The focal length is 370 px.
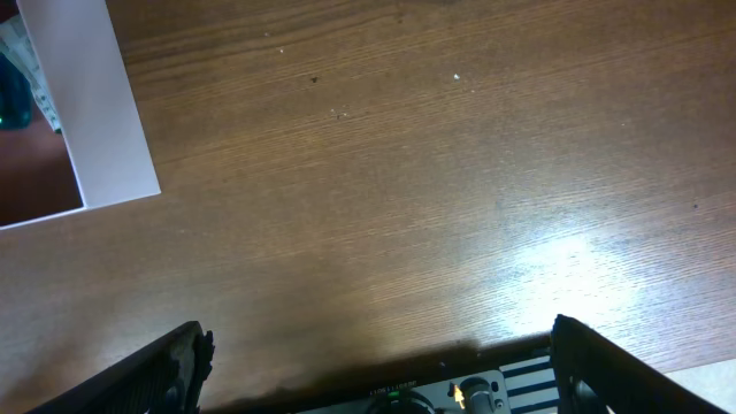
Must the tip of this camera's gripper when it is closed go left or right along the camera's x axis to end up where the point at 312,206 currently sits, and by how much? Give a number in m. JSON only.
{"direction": "left", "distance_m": 0.047}

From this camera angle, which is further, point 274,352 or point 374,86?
point 274,352

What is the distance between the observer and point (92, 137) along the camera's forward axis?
0.264 metres

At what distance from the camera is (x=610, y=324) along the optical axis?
35.3 cm

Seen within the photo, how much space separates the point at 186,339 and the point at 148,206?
1.000 feet

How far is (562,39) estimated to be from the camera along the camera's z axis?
0.315 meters

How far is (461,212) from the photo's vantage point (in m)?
0.338

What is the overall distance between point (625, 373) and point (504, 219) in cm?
28.6

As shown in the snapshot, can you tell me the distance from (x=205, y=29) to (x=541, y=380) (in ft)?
1.405

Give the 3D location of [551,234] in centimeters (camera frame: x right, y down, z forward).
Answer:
(17.1, 2.6, 34.0)

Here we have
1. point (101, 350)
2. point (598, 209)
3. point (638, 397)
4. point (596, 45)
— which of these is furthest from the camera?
point (101, 350)

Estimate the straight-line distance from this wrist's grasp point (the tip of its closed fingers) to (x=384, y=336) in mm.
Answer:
277

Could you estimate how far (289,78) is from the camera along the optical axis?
1.055 feet

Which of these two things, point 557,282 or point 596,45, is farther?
point 557,282

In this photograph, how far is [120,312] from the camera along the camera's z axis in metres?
0.355

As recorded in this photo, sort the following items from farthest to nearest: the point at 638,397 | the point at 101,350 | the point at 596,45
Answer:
the point at 101,350 → the point at 596,45 → the point at 638,397

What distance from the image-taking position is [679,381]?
1.184 feet

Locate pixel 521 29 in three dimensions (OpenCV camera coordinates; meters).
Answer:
(0.133, -0.150, 0.314)

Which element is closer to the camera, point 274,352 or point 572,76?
point 572,76

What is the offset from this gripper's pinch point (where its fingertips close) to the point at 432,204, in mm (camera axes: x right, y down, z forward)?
(62, -36, 242)

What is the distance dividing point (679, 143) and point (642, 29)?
104 millimetres

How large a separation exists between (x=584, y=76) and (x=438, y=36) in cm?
13.1

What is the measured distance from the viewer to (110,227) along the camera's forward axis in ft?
1.124

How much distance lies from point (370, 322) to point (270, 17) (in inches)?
11.26

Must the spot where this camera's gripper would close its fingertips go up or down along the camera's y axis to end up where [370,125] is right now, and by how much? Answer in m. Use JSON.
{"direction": "up", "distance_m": 0.105}

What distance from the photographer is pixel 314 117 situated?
32.7cm

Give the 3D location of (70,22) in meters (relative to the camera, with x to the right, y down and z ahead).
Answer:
(-0.213, -0.133, 0.267)
